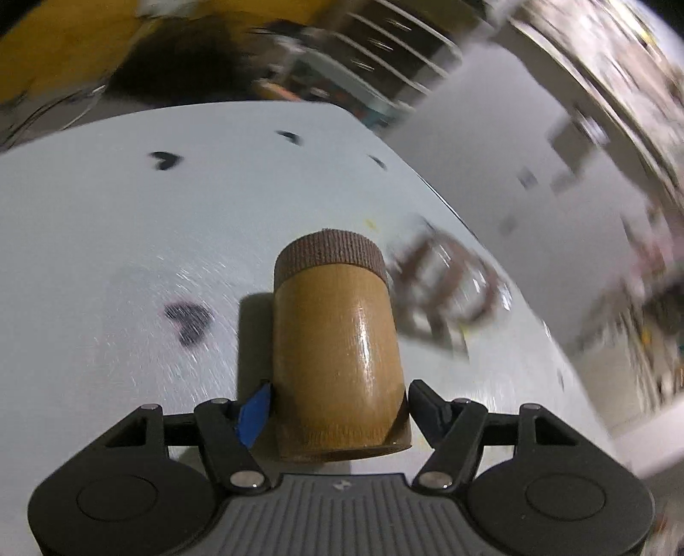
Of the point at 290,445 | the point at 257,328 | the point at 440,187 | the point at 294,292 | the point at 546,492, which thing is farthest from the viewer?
the point at 440,187

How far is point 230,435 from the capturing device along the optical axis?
79 mm

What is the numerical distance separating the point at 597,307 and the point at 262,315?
128.9 cm

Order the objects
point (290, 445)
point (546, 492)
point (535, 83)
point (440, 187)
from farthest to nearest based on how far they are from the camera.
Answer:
point (440, 187) > point (535, 83) > point (290, 445) > point (546, 492)

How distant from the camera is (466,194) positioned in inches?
41.06

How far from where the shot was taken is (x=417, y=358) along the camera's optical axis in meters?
0.28

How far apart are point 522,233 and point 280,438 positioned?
1159 millimetres

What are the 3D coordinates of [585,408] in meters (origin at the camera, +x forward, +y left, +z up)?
(0.532, -0.544, -0.214)

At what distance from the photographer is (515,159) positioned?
0.88 m

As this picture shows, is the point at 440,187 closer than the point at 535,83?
No

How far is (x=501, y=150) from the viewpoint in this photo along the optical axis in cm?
89.6

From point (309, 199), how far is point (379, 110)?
697 millimetres

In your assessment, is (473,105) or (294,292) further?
(473,105)

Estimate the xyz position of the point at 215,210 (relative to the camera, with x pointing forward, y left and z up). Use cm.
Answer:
(23.6, 10.2, 8.3)

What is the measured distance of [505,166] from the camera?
3.012ft

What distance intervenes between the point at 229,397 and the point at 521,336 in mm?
459

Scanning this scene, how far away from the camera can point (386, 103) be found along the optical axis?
0.79 metres

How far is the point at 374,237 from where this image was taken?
34.4cm

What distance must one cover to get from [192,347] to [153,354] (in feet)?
0.08

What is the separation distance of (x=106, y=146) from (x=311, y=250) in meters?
0.23

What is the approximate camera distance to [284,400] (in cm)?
13.6

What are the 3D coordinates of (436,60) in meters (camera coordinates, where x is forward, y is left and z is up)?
(0.682, -0.276, 0.731)

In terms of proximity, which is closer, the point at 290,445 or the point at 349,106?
the point at 290,445
